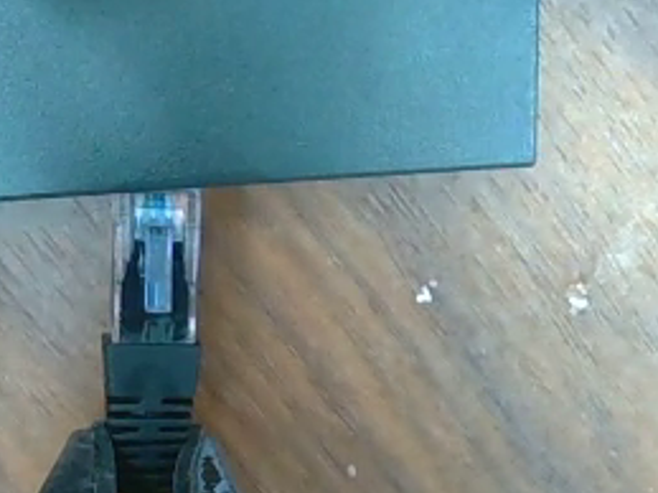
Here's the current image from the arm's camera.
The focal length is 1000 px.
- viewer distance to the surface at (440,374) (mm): 156
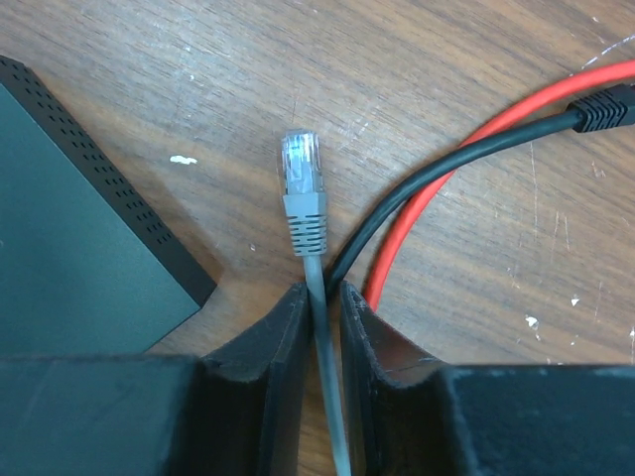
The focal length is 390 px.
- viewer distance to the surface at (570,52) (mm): 142
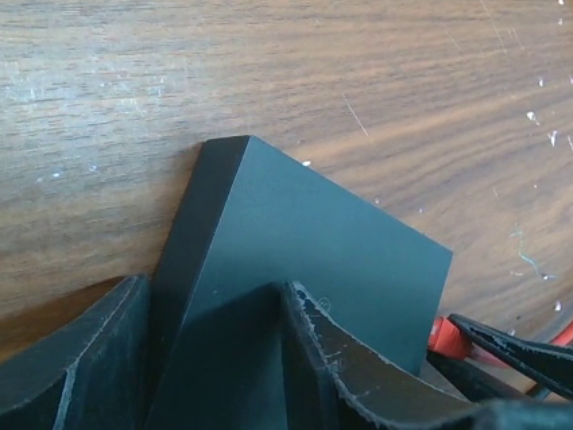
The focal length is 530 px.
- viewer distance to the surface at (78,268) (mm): 139
